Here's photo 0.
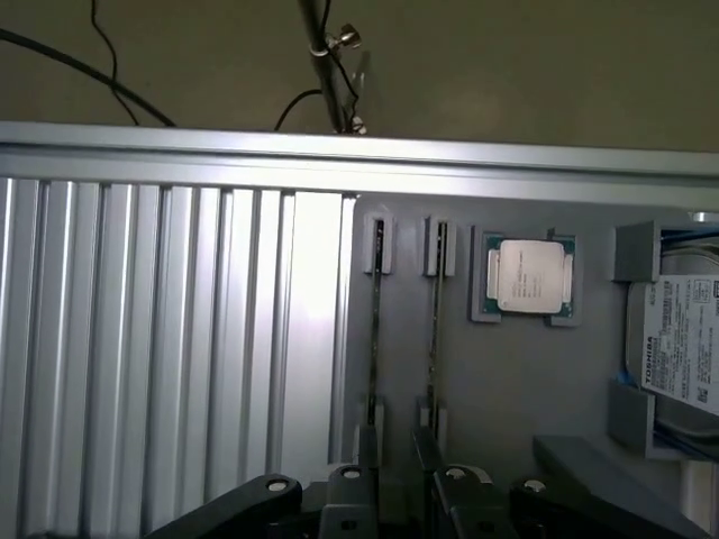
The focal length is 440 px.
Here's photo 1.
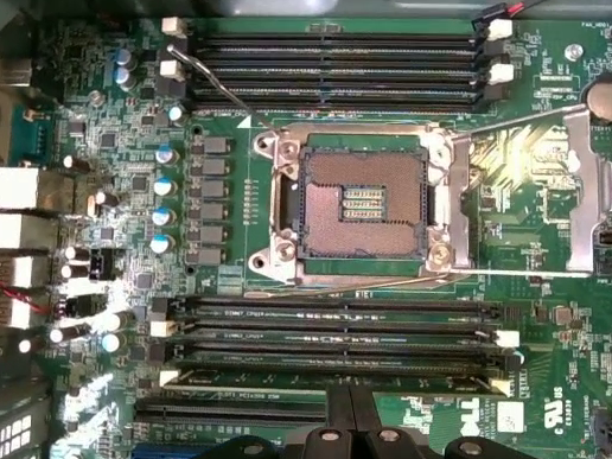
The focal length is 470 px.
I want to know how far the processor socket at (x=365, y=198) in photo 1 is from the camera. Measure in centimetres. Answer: 21.7 centimetres.
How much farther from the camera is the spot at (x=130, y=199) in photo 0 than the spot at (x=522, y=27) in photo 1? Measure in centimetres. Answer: 6.2 centimetres.
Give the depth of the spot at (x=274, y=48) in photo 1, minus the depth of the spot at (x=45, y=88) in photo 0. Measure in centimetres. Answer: -90.5 centimetres.
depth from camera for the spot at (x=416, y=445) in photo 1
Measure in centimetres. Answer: 10.3 centimetres.
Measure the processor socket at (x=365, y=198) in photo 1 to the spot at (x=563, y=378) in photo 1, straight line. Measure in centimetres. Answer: 12.1 centimetres.
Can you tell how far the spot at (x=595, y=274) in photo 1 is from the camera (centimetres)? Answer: 20.9 centimetres.
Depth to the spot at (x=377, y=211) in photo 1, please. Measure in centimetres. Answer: 21.6 centimetres.
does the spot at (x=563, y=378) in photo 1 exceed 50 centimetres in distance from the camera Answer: No.
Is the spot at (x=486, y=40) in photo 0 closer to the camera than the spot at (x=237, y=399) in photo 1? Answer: No.
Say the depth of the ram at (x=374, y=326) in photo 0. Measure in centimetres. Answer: 26.7 centimetres.
